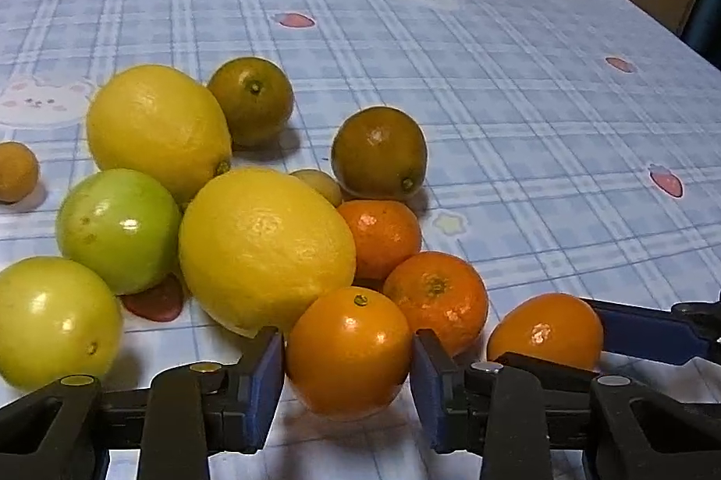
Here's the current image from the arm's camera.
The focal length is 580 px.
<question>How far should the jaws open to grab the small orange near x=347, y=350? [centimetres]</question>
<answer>3.1 cm</answer>
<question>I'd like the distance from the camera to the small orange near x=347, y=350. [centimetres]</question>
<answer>13.7 cm</answer>
